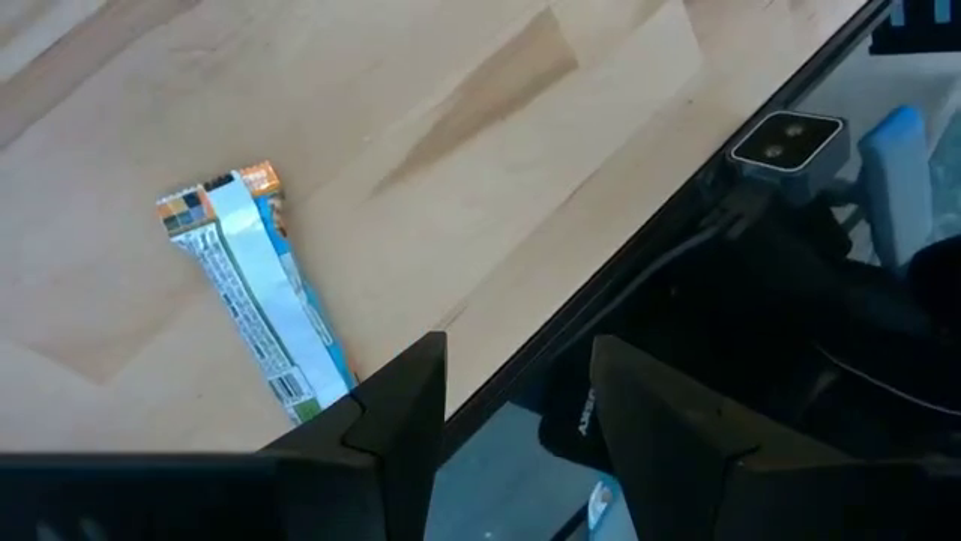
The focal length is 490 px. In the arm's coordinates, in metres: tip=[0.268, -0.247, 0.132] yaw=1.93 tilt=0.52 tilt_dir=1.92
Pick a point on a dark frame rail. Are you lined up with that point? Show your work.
Dark frame rail: pixel (677, 226)
Spot straight below the gripper: (361, 231)
Error right in the picture ≈ 0.192 m
Error up in the picture ≈ -0.019 m
Picture right, in the arm's axes = (cos(yaw), sin(yaw)) = (cos(1.93), sin(1.93)) = (-0.352, 0.936)
Picture up, in the arm's axes = (-sin(yaw), cos(yaw)) = (-0.936, -0.352)
Move = error right × picture right + error up × picture up = 0.192 × (-0.352, 0.936) + (-0.019) × (-0.936, -0.352) = (-0.050, 0.186) m
Goal = tip + move = (0.268, -0.247) + (-0.050, 0.186) = (0.218, -0.061) m
Distance to move = √((-0.050)² + 0.186²) = 0.193 m
Lined up (within 0.02 m)? 0.193 ≥ 0.02, so no
